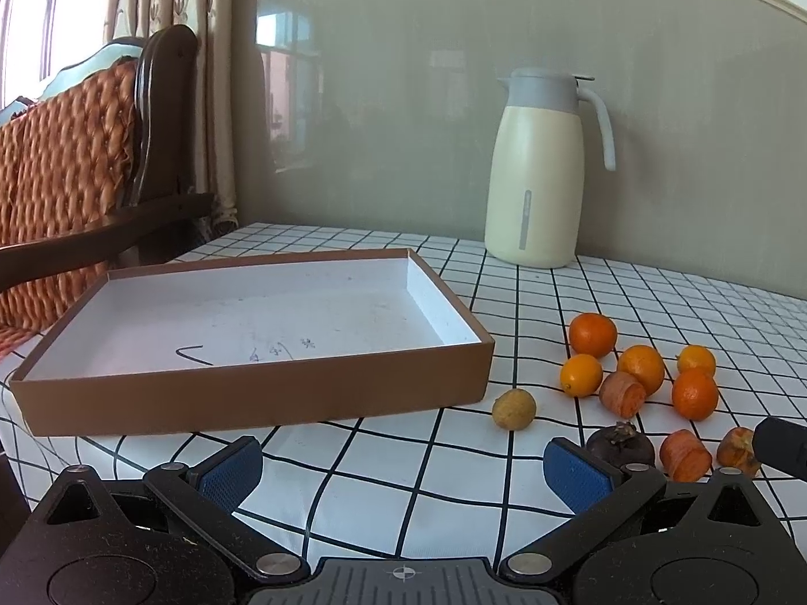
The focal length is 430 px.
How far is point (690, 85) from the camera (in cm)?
48.1
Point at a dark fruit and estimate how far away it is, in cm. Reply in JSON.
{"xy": [619, 444], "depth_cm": 20.8}
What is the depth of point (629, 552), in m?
0.06
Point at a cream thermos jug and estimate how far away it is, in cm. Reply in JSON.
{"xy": [536, 167], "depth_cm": 49.2}
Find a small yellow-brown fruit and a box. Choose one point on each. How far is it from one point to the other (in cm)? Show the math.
Small yellow-brown fruit: pixel (514, 408), depth ≈ 24.8 cm
Box: pixel (358, 333), depth ≈ 36.2 cm
Offset across the image ≈ 11.4 cm
Depth offset = 36.2 - 24.8 = 11.4 cm
Total distance = √(offset across the image² + depth offset²) = √(11.4² + 11.4²) = 16.1 cm
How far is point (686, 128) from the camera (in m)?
0.52
